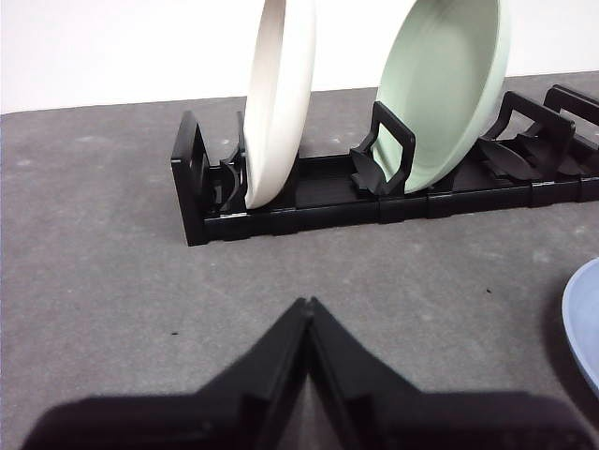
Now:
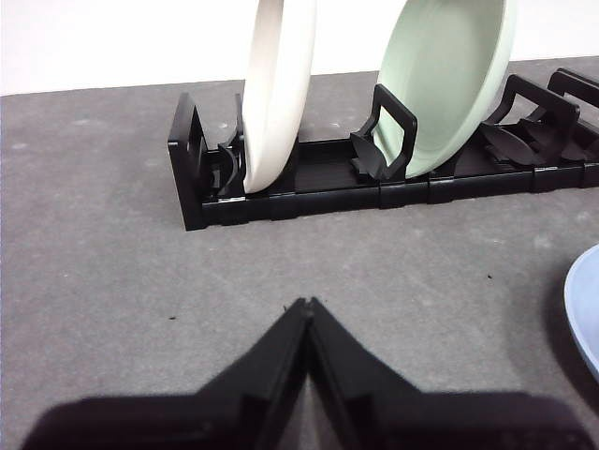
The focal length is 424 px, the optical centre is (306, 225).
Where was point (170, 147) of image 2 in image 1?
[173, 164]
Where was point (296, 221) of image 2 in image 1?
[296, 236]
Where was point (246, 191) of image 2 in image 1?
[247, 207]
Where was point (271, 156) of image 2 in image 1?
[272, 171]
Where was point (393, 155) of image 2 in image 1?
[392, 170]
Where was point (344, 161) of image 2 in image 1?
[344, 177]
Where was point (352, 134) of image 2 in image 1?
[351, 150]
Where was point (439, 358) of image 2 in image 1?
[439, 373]
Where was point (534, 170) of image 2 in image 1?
[532, 184]
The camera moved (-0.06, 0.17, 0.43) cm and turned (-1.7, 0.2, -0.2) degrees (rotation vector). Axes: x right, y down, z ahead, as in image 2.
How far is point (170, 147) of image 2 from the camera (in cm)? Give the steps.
Same point in image 1: (173, 164)
Lens distortion: small
With the camera's turn undone = (173, 164) rotated by (1.7, -0.2, 0.2) degrees = (171, 151)
Parallax in y = 151 - 147 = 4 px, too small to triangulate
Depth ≈ 31.4 cm
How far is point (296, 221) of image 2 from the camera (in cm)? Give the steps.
Same point in image 1: (296, 236)
Lens distortion: small
With the camera's turn undone = (296, 236) rotated by (1.7, -0.2, 0.2) degrees = (295, 223)
Parallax in y = 223 - 221 = 2 px, too small to triangulate
Depth ≈ 36.3 cm
